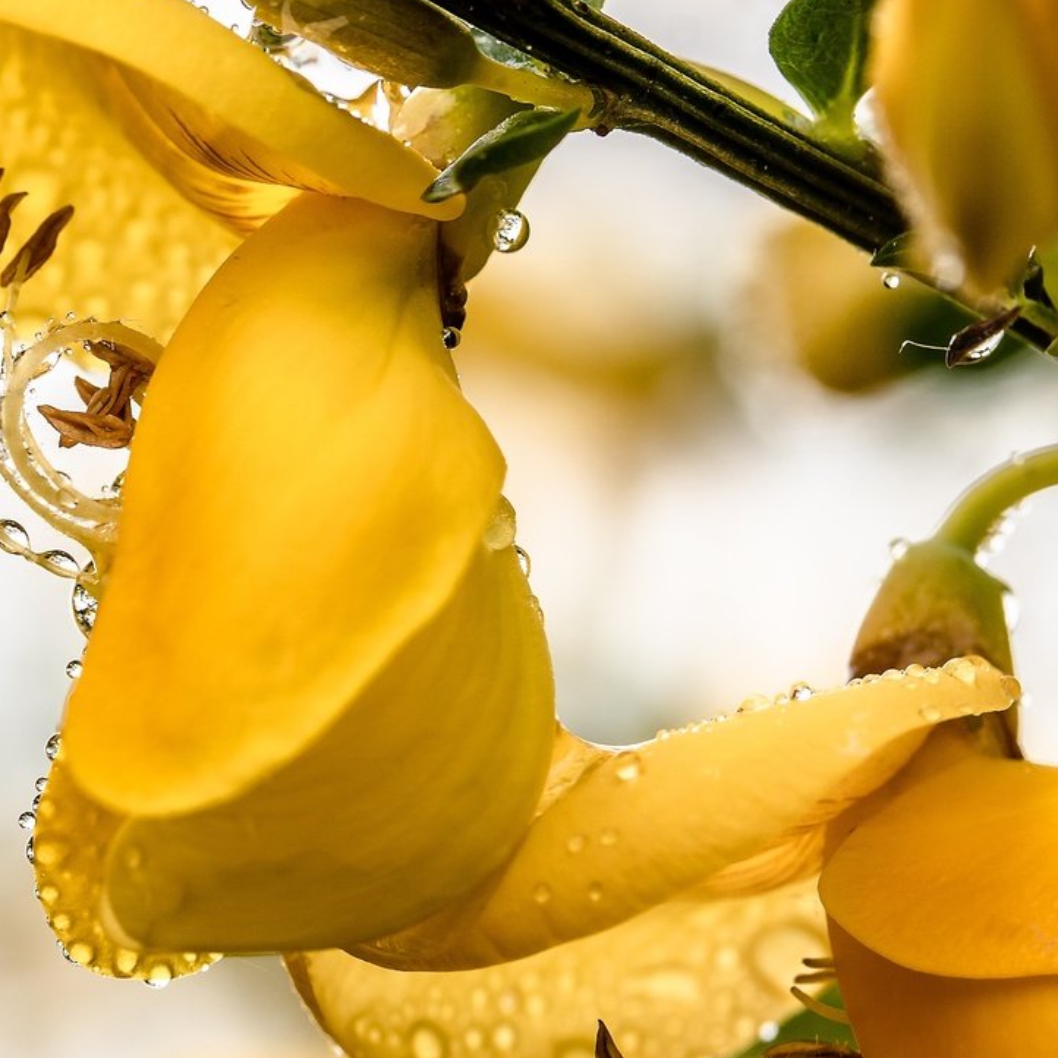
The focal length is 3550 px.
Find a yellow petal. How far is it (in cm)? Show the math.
Position in the image: (312, 608)
Edge pixels: (287, 947), (337, 202)
Apparent size = √((337 - 287)² + (947 - 202)²) = 747 px
True size ≈ 1.9 cm
Depth = focal length · true size / apparent size = 3550 · 1.9 / 747 = 9.0 cm
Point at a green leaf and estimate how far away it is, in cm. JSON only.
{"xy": [350, 13], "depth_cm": 8.8}
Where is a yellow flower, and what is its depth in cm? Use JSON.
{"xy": [257, 428], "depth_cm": 8.9}
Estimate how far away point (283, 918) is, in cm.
9.0
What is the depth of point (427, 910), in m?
0.091
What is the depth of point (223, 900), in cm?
9.0
